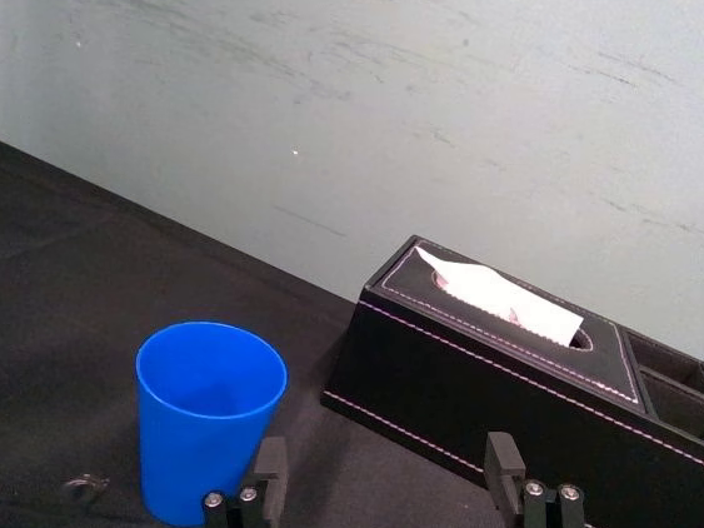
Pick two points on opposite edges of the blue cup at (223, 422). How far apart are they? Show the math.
Real size: about 5.4 cm
Edges: (139, 426), (269, 421)
Size in the image = sqrt((269 - 139)^2 + (426 - 421)^2) = 130 px
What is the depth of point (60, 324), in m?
0.32
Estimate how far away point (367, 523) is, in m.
0.27
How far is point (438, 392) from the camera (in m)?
0.30
